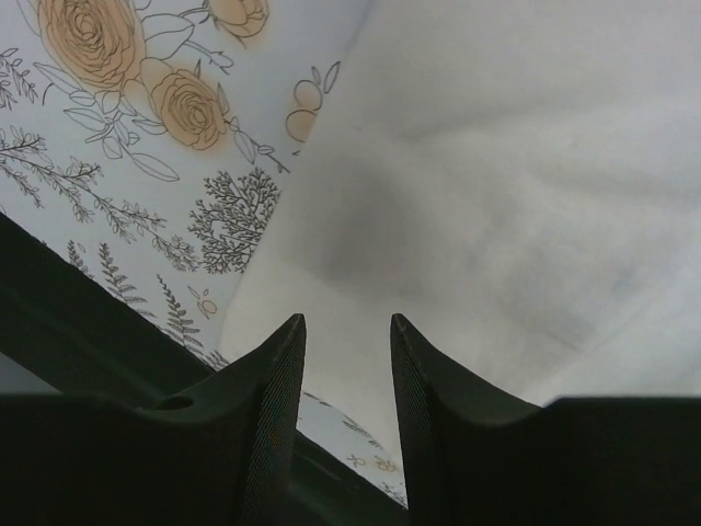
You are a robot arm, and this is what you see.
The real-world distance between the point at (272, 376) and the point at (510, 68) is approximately 10.0 cm.
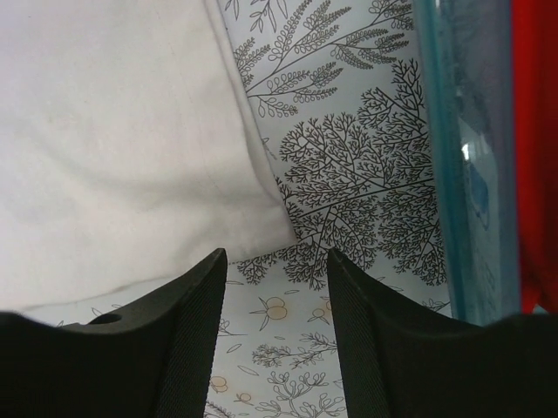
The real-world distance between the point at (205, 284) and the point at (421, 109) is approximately 11.1 cm.
